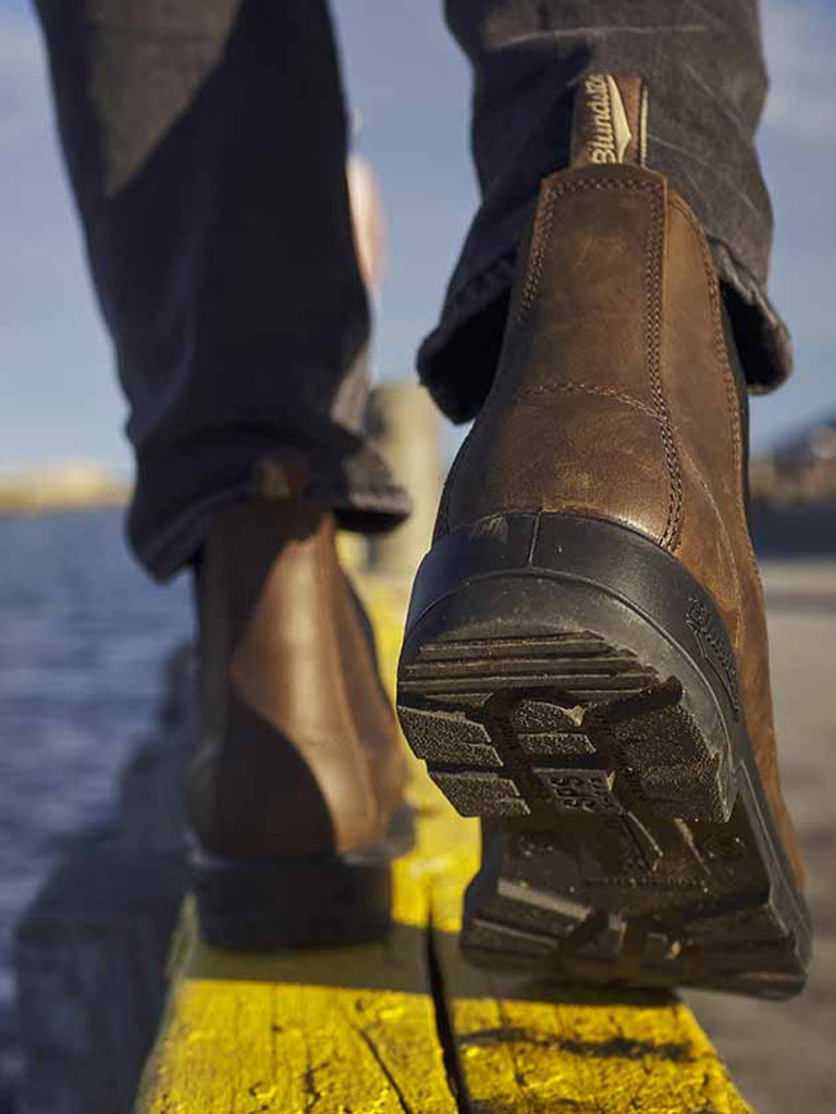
1. What would you say the width of the boot pull tab at 610,121 is in centimeters?
2.4
2. the brown leather boot at 612,618, width
[centimeters]
10.8
3. For a two-finger grasp, how wide is the leather upper at 627,405 in centimeters?
9.1
